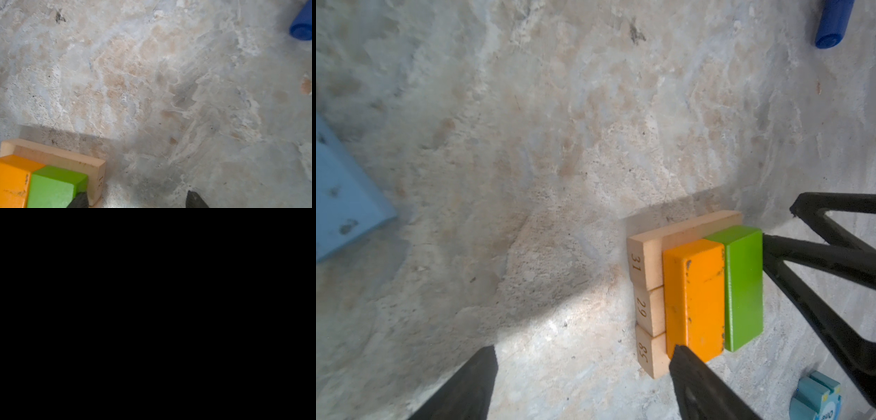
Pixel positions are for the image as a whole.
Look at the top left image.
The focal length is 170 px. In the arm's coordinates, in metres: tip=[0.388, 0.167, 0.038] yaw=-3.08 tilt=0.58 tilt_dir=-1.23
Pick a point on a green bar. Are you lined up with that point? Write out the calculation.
Green bar: at (51, 193)
Spot straight below the gripper: (139, 187)
Offset right in the image ≈ -0.047 m
Offset up in the image ≈ 0.004 m
Image right, in the arm's axes = (cos(yaw), sin(yaw)) = (cos(-3.08), sin(-3.08)) = (-0.998, -0.062)
Image up, in the arm's axes = (-sin(yaw), cos(yaw)) = (0.062, -0.998)
Move = offset right · image right + offset up · image up = -0.047 · (-0.998, -0.062) + 0.004 · (0.062, -0.998) = (0.047, -0.001) m
Target = tip + move = (0.388, 0.167) + (0.047, -0.001) = (0.435, 0.166) m
Length of the move = √(0.047² + (-0.001)²) = 0.047 m
Lined up (within 0.02 m)? 0.047 ≥ 0.02, so no
